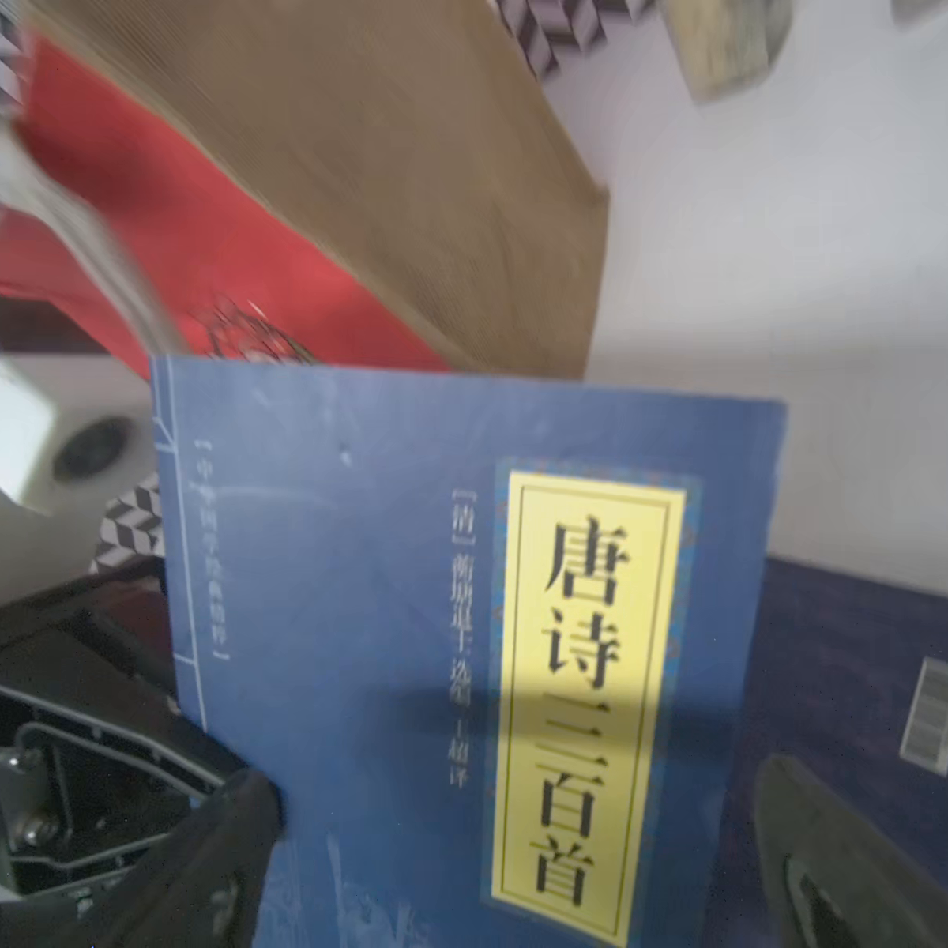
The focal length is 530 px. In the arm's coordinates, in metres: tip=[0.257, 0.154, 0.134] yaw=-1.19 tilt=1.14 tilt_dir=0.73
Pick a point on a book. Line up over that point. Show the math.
Book: at (464, 561)
Going straight down, the gripper lands at: (695, 821)
Error right in the picture ≈ 0.016 m (measured in the arm's xy plane; from this camera angle, the point appears left of the landing spot)
Error up in the picture ≈ 0.029 m
Picture right, in the arm's axes = (cos(yaw), sin(yaw)) = (cos(-1.19), sin(-1.19)) = (0.372, -0.928)
Picture up, in the arm's axes = (-sin(yaw), cos(yaw)) = (0.928, 0.372)
Move = error right * picture right + error up * picture up = 0.016 * (0.372, -0.928) + 0.029 * (0.928, 0.372) = (0.033, -0.004) m
Target = tip + move = (0.257, 0.154) + (0.033, -0.004) = (0.290, 0.150) m
Length of the move = sqrt(0.033^2 + (-0.004)^2) = 0.033 m
Lined up before moving (within 0.02 m)? 0.033 >= 0.02, so no
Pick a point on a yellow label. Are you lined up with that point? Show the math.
Yellow label: at (590, 561)
Going straight down, the gripper lands at: (695, 821)
Error right in the picture ≈ 0.035 m (measured in the arm's xy plane; from this camera angle, the point appears left of the landing spot)
Error up in the picture ≈ 0.026 m
Picture right, in the arm's axes = (cos(yaw), sin(yaw)) = (cos(-1.19), sin(-1.19)) = (0.372, -0.928)
Picture up, in the arm's axes = (-sin(yaw), cos(yaw)) = (0.928, 0.372)
Move = error right * picture right + error up * picture up = 0.035 * (0.372, -0.928) + 0.026 * (0.928, 0.372) = (0.037, -0.023) m
Target = tip + move = (0.257, 0.154) + (0.037, -0.023) = (0.294, 0.131) m
Length of the move = sqrt(0.037^2 + (-0.023)^2) = 0.044 m
Lined up (within 0.02 m)? 0.044 >= 0.02, so no
